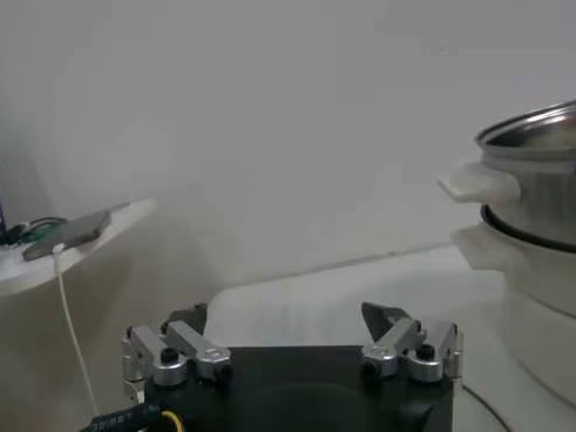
Question: Judge whether the point at (384, 19) lies more than 0.8 metres away from the camera. Return a boolean.
Answer: false

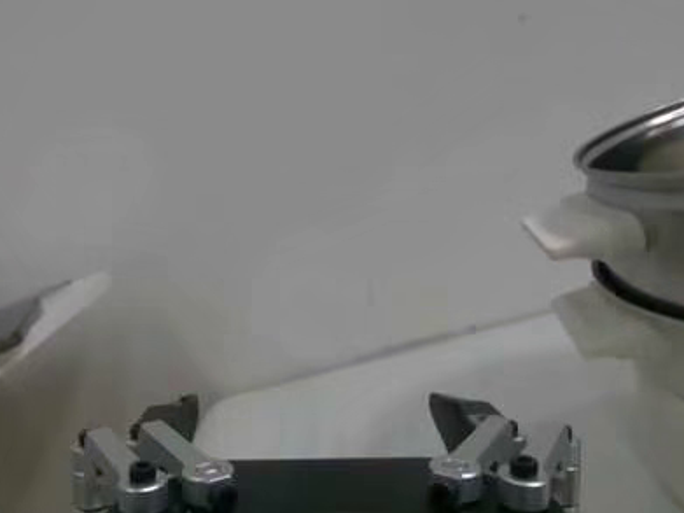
Question: Judge whether the point at (128, 323) lies more than 0.42 metres away from the camera. Return a boolean.
Answer: true

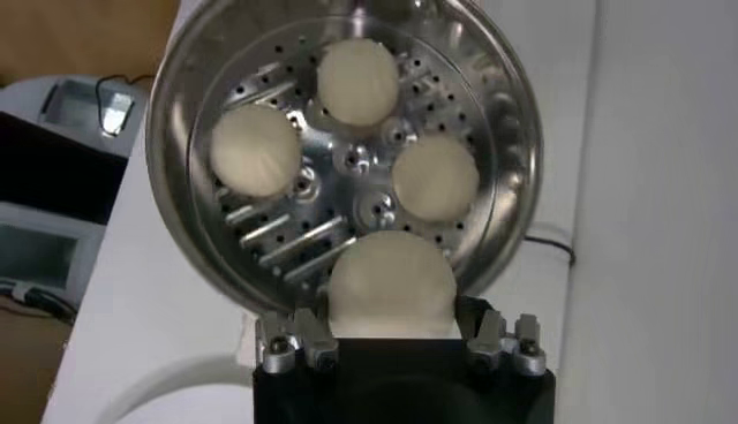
Question: Judge whether the point at (206, 19) lies more than 0.53 metres away from the camera. Return a boolean.
Answer: false

